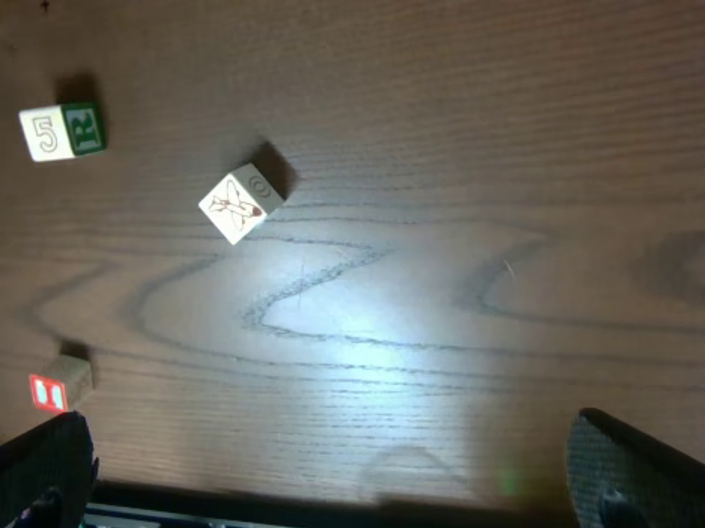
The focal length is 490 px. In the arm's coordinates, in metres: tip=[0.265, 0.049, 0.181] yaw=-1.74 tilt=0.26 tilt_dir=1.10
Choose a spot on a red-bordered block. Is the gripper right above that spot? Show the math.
Red-bordered block: pixel (50, 400)
Going straight down, the gripper lands at: (408, 213)
Gap right in the image ≈ -0.253 m
Gap up in the image ≈ -0.154 m
Image right, in the arm's axes = (cos(yaw), sin(yaw)) = (cos(-1.74), sin(-1.74)) = (-0.168, -0.986)
Image up, in the arm's axes = (-sin(yaw), cos(yaw)) = (0.986, -0.168)
Move = gap right × image right + gap up × image up = -0.253 × (-0.168, -0.986) + (-0.154) × (0.986, -0.168) = (-0.109, 0.275) m
Goal = tip + move = (0.265, 0.049) + (-0.109, 0.275) = (0.156, 0.324) m
Distance to move = √((-0.109)² + 0.275²) = 0.296 m
Lined up (within 0.02 m)? 0.296 ≥ 0.02, so no
